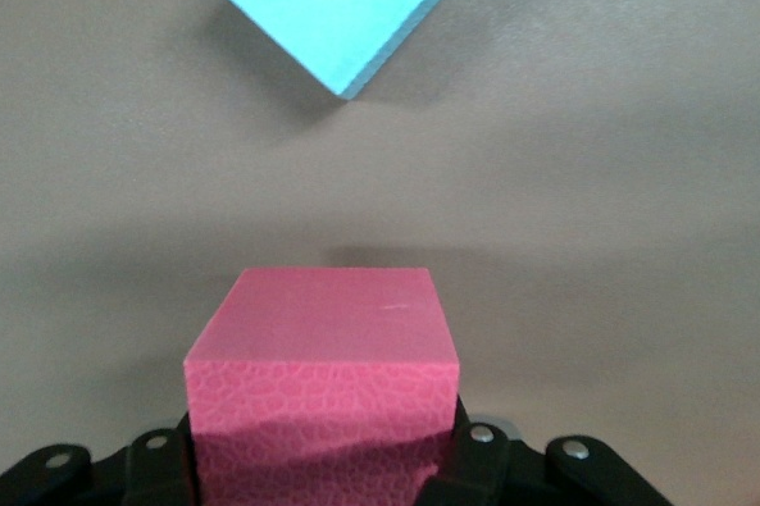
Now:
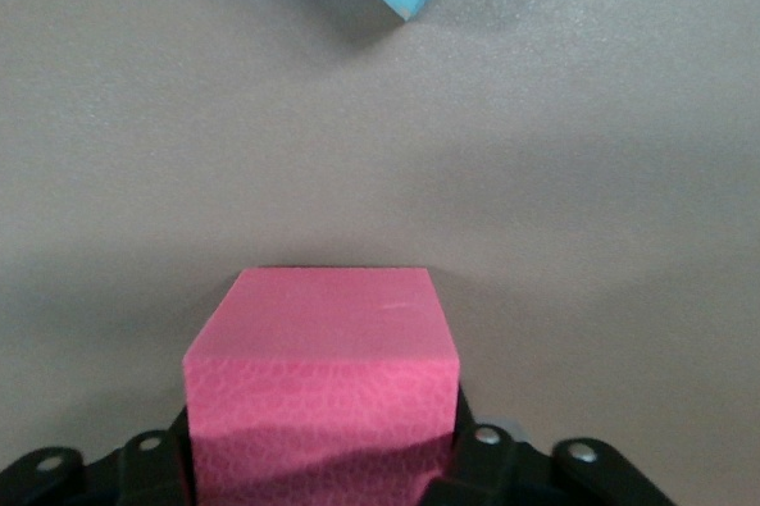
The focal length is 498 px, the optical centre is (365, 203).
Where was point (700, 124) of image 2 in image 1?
[602, 184]
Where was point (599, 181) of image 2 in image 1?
[514, 231]
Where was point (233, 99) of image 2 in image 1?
[210, 163]
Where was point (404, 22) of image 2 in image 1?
[347, 101]
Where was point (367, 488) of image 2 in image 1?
moved
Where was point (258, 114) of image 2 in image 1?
[229, 175]
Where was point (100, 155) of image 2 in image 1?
[106, 206]
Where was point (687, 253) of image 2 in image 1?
[590, 291]
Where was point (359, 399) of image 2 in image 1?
moved
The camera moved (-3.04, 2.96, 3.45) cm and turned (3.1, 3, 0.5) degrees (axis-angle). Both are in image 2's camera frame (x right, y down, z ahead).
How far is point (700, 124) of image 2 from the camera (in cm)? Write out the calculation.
In image 1: (602, 184)
Lens distortion: small
Corrected for the turn = (602, 184) rotated by (-3.1, -3, -0.5) degrees = (571, 209)
Parallax in x = 571 − 700 = -129 px
Pixels from centre = 571 − 365 = 206 px
Depth = (focal length × move right − pixels from centre × move ahead) ÷ parallax = (498 × (-3.04) − 206 × 3.45) ÷ (-129) = (-1513.92 − 710.7) ÷ (-129) = -2224.62 ÷ (-129) = 17.2 cm
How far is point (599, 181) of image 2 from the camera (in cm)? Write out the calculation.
In image 1: (514, 231)
Lens distortion: small
Corrected for the turn = (514, 231) rotated by (-3.1, -3, -0.5) degrees = (487, 256)
Parallax in x = 487 − 599 = -112 px
Pixels from centre = 487 − 365 = 122 px
Depth = (focal length × move right − pixels from centre × move ahead) ÷ parallax = (498 × (-3.04) − 122 × 3.45) ÷ (-112) = (-1513.92 − 420.9) ÷ (-112) = -1934.82 ÷ (-112) = 17.3 cm
